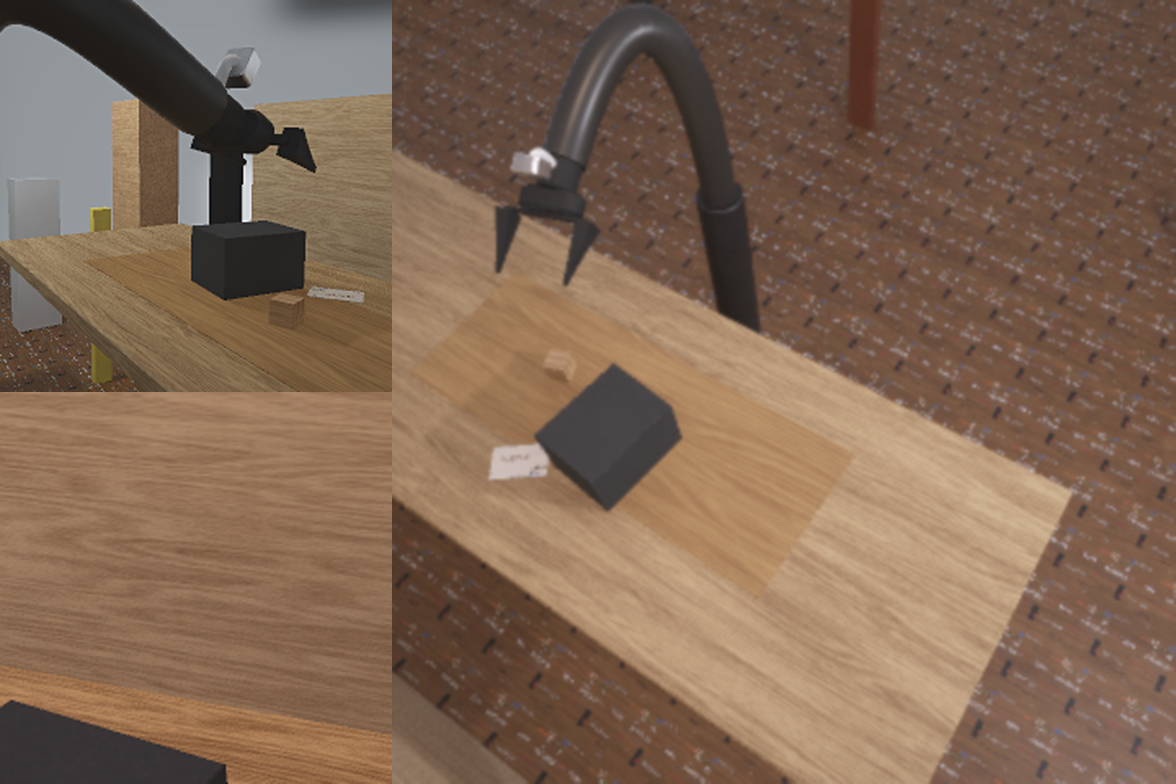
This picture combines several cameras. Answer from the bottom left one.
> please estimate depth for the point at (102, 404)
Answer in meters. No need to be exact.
0.81m
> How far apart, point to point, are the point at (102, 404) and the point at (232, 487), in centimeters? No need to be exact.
15cm
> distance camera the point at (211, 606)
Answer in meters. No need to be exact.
0.87m
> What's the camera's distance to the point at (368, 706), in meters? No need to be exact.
0.84m
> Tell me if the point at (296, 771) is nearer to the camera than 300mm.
nope
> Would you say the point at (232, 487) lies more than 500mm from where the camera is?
yep
